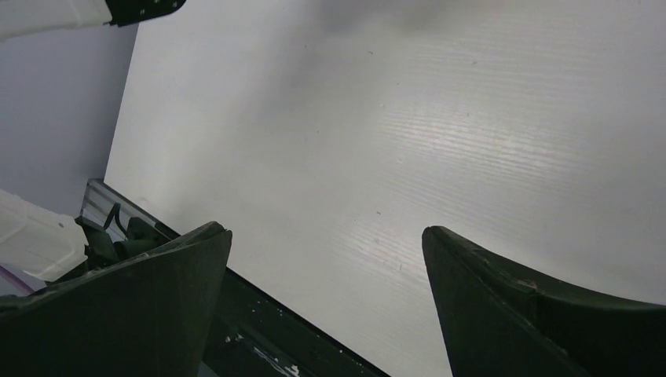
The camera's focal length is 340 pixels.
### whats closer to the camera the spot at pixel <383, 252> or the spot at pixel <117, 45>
That's the spot at pixel <383, 252>.

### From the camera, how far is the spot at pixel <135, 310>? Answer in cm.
7.9 centimeters.

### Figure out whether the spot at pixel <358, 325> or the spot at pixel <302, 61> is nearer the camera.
The spot at pixel <358, 325>.

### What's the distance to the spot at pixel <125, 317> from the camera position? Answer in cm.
It's roughly 7.5 centimeters from the lens.

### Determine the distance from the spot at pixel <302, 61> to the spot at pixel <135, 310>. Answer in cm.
Straight line: 37.8 centimeters.

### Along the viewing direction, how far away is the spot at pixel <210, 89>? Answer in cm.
I'd estimate 50.1 centimeters.

